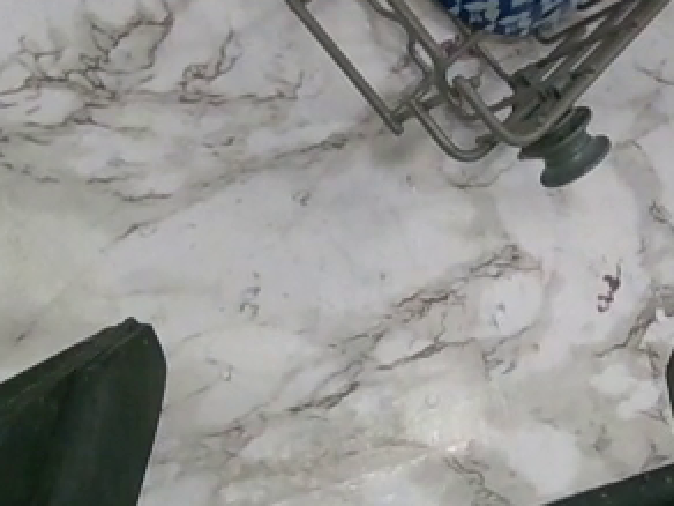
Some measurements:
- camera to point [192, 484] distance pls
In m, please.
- 0.349 m
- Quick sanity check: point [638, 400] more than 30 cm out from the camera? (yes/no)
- yes
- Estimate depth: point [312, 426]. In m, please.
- 0.367 m
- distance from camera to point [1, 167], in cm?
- 33.2 cm
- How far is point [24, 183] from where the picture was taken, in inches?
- 13.2 in
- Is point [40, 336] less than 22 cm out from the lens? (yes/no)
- no
